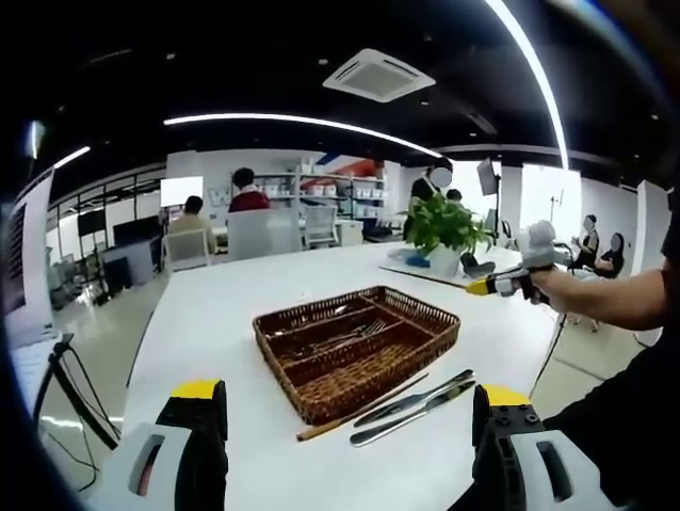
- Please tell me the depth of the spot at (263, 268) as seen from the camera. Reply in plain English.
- Approximately 95 centimetres.
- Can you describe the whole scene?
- A divided brown woven basket with some utensils inside sits on a white table, with two metal utensils and a thin wooden stick lying in front of it and a green plant farther back. On the right, a person's arm holds a grey and white device with a yellow tip. Behind the table is an office with a dark ceiling, bright strip lights, shelves and several people sitting or standing.
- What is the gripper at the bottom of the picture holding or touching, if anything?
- It isn't holding anything; its jaws are open and empty.
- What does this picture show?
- A robot gripper's view of a white table in an office, with a brown woven basket, some cutlery, a thin wooden stick and a leafy green plant on it.
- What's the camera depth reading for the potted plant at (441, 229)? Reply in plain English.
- The potted plant at (441, 229) sits about 79 centimetres away.
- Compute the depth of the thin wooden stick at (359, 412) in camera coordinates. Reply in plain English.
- About 25 centimetres from the camera.
